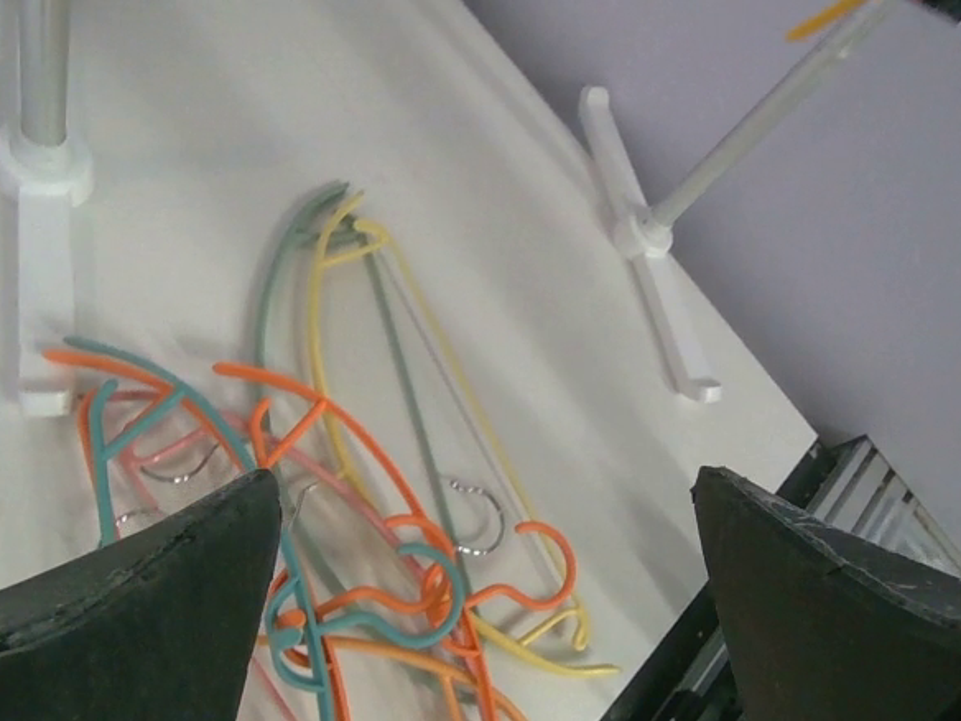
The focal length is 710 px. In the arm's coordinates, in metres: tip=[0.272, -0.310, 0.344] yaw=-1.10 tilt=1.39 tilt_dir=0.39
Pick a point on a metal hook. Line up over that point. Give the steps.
Metal hook: at (459, 486)
Going straight down, the gripper lands at: (249, 672)
Error right in the picture: about 0.127 m
Error up in the picture: about 0.134 m
Picture right, in the arm's axes = (cos(yaw), sin(yaw)) = (cos(-1.10), sin(-1.10)) = (0.454, -0.891)
Picture up, in the arm's axes = (-sin(yaw), cos(yaw)) = (0.891, 0.454)
Move = error right * picture right + error up * picture up = 0.127 * (0.454, -0.891) + 0.134 * (0.891, 0.454) = (0.177, -0.052) m
Target = tip + move = (0.272, -0.310) + (0.177, -0.052) = (0.449, -0.362) m
Length of the move = sqrt(0.177^2 + (-0.052)^2) = 0.184 m
Already lined up (within 0.02 m)? 0.184 >= 0.02, so no
